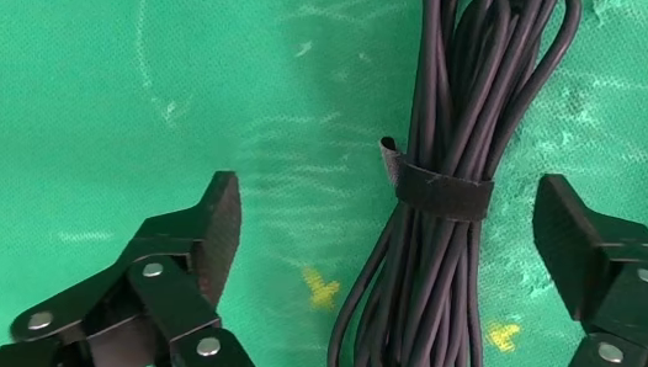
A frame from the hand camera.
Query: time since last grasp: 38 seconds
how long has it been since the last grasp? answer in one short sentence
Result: it's been 38 seconds since the last grasp.
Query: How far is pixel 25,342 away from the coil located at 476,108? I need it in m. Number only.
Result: 0.10
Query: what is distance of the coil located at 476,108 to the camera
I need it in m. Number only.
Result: 0.13
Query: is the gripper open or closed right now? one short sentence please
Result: the gripper is open.
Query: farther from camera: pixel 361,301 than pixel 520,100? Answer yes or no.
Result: Yes
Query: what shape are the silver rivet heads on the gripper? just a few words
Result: round, like little discs
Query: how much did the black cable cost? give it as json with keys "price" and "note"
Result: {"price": null, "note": "can't tell the price from a photo"}
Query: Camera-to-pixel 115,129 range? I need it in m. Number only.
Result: 0.17
